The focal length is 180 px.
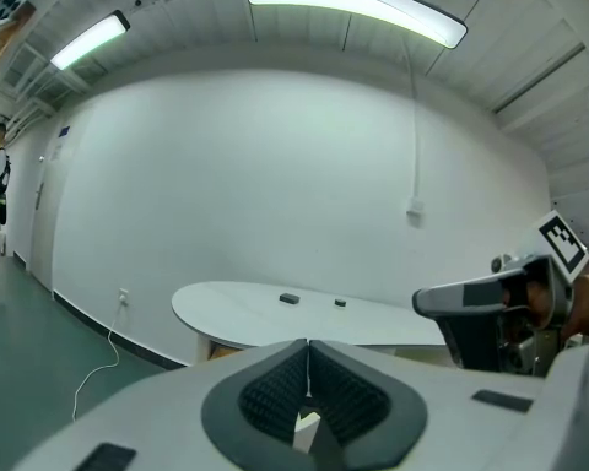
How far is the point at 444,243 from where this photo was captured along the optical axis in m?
0.971

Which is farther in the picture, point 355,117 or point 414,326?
point 355,117

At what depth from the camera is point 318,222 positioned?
1.003 meters

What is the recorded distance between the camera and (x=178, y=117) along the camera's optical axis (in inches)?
44.50

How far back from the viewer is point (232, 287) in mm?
734

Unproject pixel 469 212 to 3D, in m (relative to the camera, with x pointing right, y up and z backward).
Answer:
(1.215, 0.181, -0.987)

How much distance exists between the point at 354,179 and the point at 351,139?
276mm

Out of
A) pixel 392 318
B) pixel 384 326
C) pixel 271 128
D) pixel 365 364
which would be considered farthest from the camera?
pixel 271 128

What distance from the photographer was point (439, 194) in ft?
3.291

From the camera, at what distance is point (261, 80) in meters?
1.132

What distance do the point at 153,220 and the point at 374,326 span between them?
53.26 inches

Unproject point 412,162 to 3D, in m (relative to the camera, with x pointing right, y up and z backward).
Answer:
(0.754, 0.485, -1.028)

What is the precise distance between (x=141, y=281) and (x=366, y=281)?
4.644 feet

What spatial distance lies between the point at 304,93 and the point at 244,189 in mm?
786

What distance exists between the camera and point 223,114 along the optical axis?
3.641 ft

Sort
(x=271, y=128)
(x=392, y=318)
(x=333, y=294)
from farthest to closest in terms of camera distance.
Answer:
(x=271, y=128), (x=333, y=294), (x=392, y=318)

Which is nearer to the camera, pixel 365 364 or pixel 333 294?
pixel 365 364

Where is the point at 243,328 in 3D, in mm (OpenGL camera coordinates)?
(-123, -218, -403)

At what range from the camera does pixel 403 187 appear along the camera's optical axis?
39.84 inches

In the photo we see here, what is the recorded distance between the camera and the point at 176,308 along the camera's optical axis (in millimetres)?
411

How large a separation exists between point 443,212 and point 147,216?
6.336 feet

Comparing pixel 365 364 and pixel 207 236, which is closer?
pixel 365 364

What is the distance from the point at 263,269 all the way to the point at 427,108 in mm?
1664
